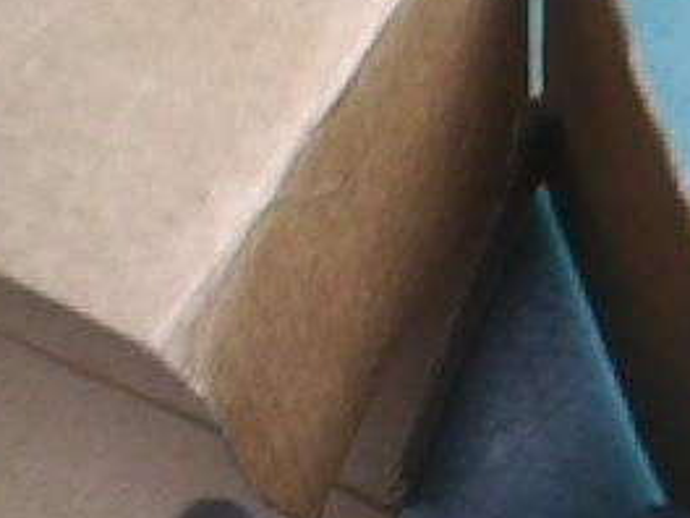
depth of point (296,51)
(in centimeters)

16.4 centimeters

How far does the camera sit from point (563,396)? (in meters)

0.338 meters

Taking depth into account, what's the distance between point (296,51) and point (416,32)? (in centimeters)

2.6 centimeters

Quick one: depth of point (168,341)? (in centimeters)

14.7 centimeters

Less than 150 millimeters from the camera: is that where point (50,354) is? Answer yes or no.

no

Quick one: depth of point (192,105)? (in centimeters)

16.1 centimeters

